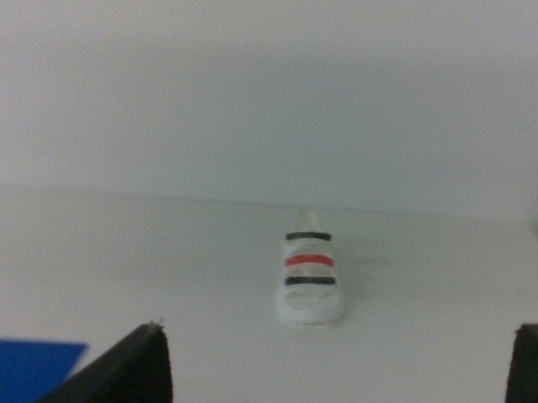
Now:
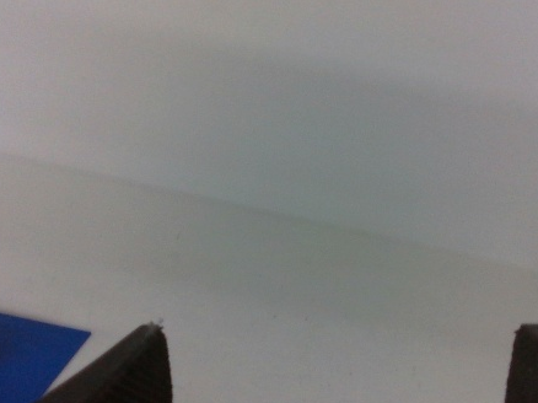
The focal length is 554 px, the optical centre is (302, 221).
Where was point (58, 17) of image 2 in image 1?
[12, 43]
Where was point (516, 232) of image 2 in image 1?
[498, 185]
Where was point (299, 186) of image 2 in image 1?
[277, 173]
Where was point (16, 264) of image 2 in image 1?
[5, 291]
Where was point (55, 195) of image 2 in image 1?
[38, 220]
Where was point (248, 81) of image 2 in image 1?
[210, 77]
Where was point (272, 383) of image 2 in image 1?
[271, 366]
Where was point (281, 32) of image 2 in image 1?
[234, 23]
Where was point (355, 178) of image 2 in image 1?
[331, 157]
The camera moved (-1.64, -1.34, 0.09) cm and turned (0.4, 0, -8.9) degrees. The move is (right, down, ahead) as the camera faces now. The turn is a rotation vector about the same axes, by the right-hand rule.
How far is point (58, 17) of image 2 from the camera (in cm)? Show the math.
In image 1: (12, 43)
Lens distortion: small
With the camera's turn undone = (12, 43) rotated by (-0.4, 0, 8.9) degrees = (43, 5)
Disparity in x = 43 - 58 = -15 px
Pixels from centre = 43 - 302 = -259 px
Depth = (focal length · move right - pixels from centre · move ahead) / disparity = (554 · (-1.64) - (-259) · 0.09) / (-15) = (-908.56 - (-23.31)) / (-15) = -885.25 / (-15) = 59.0 cm
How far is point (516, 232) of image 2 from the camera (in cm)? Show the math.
In image 1: (498, 185)
Lens distortion: small
With the camera's turn undone = (498, 185) rotated by (-0.4, 0, 8.9) degrees = (501, 220)
Disparity in x = 501 - 516 = -15 px
Pixels from centre = 501 - 302 = 199 px
Depth = (focal length · move right - pixels from centre · move ahead) / disparity = (554 · (-1.64) - 199 · 0.09) / (-15) = (-908.56 - 17.91) / (-15) = -926.47 / (-15) = 61.8 cm
